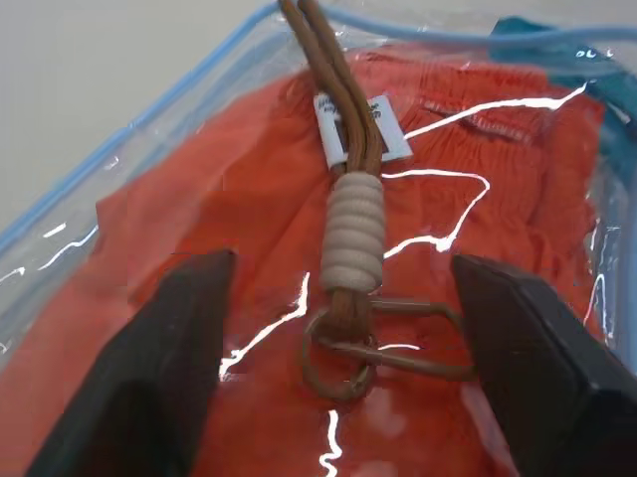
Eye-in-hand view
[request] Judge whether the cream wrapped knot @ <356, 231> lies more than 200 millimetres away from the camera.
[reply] no
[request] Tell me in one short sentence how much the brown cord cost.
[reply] The photo doesn't show what the cord cost, so I can't tell.
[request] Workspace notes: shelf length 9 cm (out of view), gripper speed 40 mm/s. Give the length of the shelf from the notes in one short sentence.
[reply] The notes give the shelf's length as 9 cm.
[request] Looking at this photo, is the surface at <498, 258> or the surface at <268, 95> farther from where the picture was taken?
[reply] the surface at <268, 95>
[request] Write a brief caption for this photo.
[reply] Wrapped brown cord over red fabric in clear plastic
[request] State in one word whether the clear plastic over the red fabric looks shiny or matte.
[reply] Shiny
